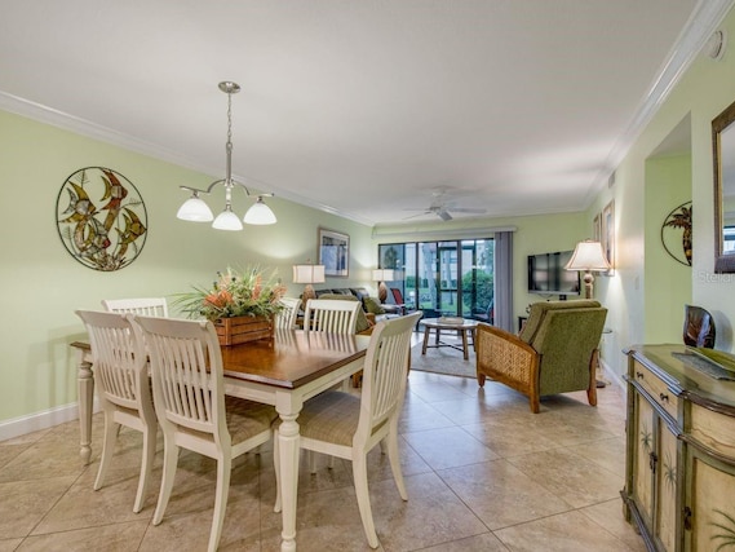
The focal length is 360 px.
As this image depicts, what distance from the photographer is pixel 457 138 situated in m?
3.30

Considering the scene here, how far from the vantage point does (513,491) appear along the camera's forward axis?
1.97 meters

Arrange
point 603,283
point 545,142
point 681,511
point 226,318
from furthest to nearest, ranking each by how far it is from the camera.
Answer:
point 603,283 → point 545,142 → point 226,318 → point 681,511

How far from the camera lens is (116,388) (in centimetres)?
183

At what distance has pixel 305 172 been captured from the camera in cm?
434

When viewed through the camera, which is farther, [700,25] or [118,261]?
[118,261]

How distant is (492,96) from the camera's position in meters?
2.53

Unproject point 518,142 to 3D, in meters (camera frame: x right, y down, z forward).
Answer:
(1.39, -1.23, 3.41)

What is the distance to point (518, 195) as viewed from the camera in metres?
5.59

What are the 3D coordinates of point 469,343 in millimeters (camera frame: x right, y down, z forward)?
(1707, 1130, 6180)

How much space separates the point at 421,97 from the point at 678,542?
100 inches

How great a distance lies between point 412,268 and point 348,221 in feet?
6.58

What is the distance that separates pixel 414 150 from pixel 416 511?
301 cm

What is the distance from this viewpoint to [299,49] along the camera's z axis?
197 cm

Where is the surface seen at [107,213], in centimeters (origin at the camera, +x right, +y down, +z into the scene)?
(-223, -53, 298)

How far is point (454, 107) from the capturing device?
2.69 m

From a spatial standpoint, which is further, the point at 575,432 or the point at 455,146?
the point at 455,146

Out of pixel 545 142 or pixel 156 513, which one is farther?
pixel 545 142

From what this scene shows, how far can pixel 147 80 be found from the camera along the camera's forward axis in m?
2.24

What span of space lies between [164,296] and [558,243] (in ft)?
21.3

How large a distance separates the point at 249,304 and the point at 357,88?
157cm

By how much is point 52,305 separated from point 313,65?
2616mm

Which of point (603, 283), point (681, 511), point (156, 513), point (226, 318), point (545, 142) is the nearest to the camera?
point (681, 511)
